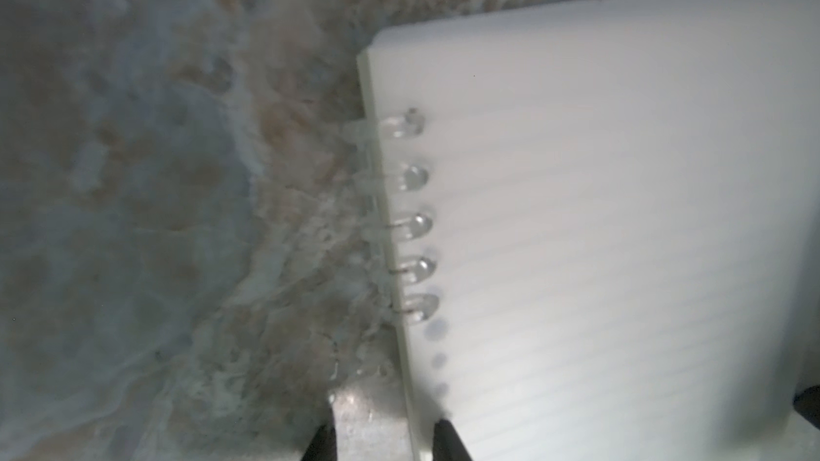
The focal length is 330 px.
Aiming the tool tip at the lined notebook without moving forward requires 2.3 in right and 2.7 in up.
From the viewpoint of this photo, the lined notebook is 3.4 in away.
